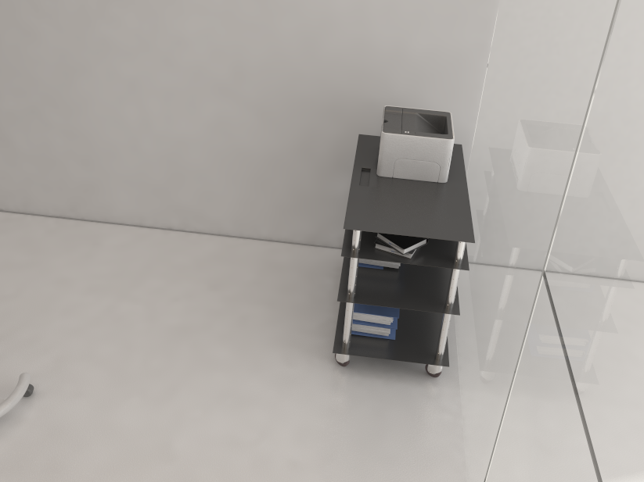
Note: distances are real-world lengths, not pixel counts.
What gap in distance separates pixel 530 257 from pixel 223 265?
2.30 m

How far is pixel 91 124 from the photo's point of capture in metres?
4.11

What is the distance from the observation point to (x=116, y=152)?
4190 millimetres

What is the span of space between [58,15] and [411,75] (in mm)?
1952

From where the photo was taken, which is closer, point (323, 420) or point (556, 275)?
point (556, 275)

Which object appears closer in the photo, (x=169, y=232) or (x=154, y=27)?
(x=154, y=27)

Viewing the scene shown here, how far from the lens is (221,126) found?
13.2 ft

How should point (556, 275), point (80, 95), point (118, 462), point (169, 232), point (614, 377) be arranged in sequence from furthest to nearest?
point (169, 232) > point (80, 95) > point (118, 462) > point (556, 275) > point (614, 377)

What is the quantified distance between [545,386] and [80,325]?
255 cm

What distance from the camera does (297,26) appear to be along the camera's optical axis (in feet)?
12.0

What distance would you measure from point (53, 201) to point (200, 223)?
37.6 inches

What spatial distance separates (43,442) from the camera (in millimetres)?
3028

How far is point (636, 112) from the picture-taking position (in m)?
1.44

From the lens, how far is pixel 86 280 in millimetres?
3973

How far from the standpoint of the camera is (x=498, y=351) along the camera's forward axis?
103 inches

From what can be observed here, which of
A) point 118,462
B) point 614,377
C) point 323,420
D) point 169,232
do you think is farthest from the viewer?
point 169,232

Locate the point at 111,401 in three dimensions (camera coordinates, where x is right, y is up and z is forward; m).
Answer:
(-0.97, -0.74, 3.24)

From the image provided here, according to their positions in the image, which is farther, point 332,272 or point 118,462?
point 332,272

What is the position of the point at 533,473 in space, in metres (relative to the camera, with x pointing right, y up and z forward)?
(0.59, -0.65, 1.96)

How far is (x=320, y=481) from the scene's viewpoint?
2937mm

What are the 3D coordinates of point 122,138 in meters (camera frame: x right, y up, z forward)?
(-1.19, 0.61, 4.13)

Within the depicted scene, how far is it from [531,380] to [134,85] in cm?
283

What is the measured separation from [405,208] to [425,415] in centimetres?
98
